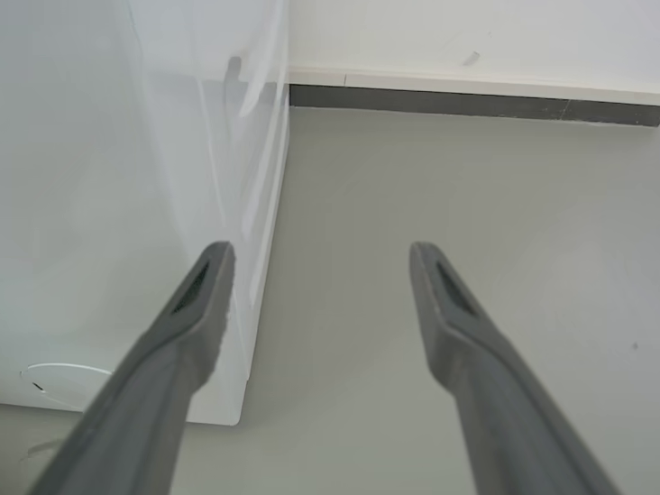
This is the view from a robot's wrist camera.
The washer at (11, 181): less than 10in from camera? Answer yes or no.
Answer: yes
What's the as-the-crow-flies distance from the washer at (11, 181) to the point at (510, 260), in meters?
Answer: 0.559m
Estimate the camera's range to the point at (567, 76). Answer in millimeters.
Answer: 740mm
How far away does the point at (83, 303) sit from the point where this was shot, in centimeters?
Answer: 25.6cm
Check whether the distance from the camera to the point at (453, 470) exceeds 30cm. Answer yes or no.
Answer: yes
